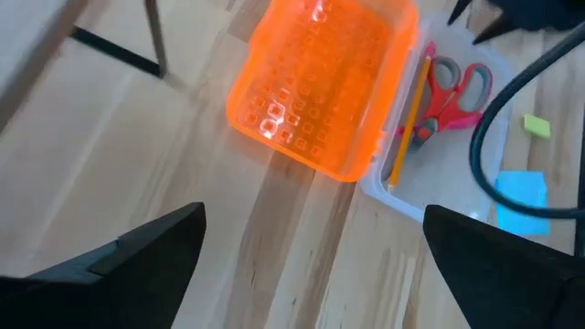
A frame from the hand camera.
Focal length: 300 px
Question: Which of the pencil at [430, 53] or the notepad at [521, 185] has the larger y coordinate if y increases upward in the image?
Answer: The pencil.

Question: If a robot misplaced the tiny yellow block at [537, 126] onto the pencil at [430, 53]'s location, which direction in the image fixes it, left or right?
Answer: Right.

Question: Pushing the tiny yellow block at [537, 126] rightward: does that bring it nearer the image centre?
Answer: No.

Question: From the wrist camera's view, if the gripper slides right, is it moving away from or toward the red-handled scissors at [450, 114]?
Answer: Toward.

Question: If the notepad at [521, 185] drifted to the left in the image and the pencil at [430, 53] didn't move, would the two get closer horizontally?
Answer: Yes.

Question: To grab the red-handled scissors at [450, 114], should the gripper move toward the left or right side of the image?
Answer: Right.

